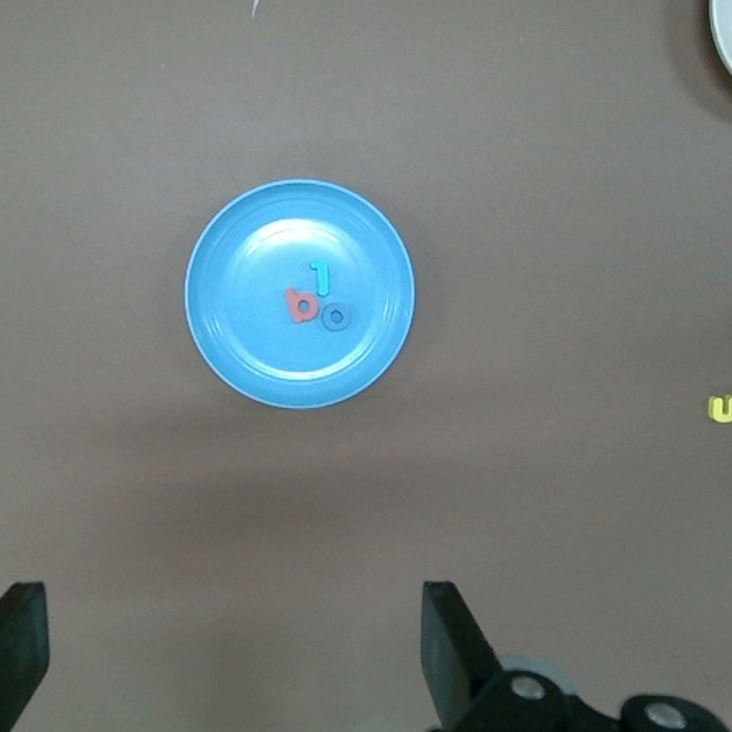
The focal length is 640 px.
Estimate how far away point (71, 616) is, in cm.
62.0
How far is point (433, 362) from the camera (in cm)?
57.9
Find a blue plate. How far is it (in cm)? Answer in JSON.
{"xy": [298, 284], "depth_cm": 56.3}
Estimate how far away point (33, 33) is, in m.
0.538
